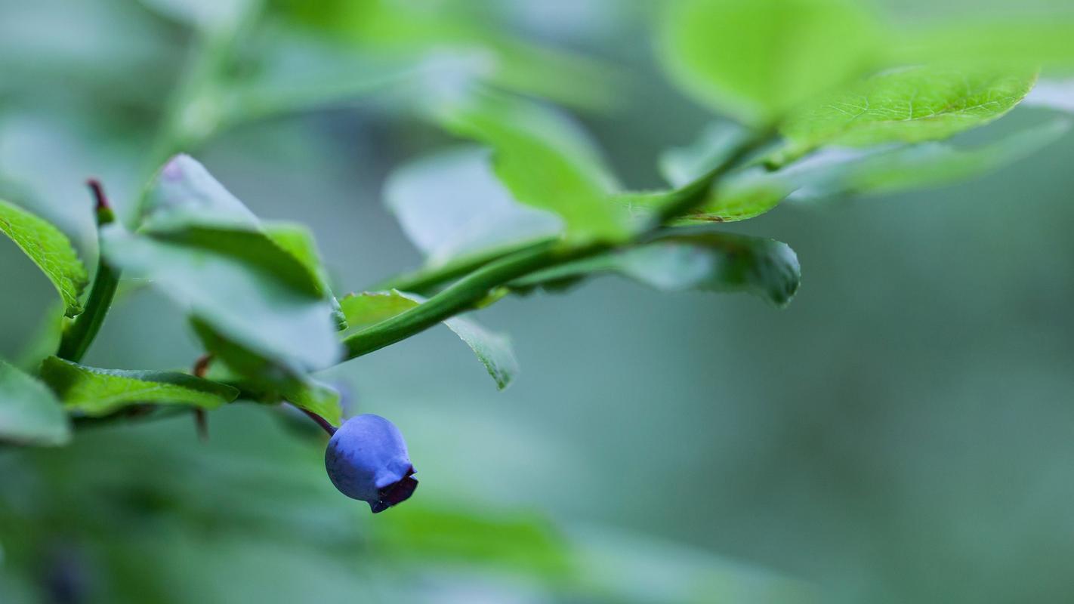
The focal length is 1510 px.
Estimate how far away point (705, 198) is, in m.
0.118
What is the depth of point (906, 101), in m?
0.116
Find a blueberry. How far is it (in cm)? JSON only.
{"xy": [371, 463], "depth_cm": 11.7}
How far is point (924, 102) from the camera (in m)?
0.116
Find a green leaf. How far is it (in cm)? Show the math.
Location: (692, 266)
Endpoints: (511, 283), (799, 266)
Size in pixels = √((799 − 511)² + (283 − 266)²) = 289 px
Physical size ≈ 2.2 cm
Distance = focal length × physical size ÷ size in pixels = 1510 × 2.2 ÷ 289 = 11.5 cm
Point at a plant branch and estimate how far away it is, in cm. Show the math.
Location: (524, 266)
Endpoints: (344, 343), (773, 134)
Size in pixels = √((773 − 344)² + (343 − 134)²) = 477 px
Physical size ≈ 3.7 cm
Distance = focal length × physical size ÷ size in pixels = 1510 × 3.7 ÷ 477 = 11.7 cm
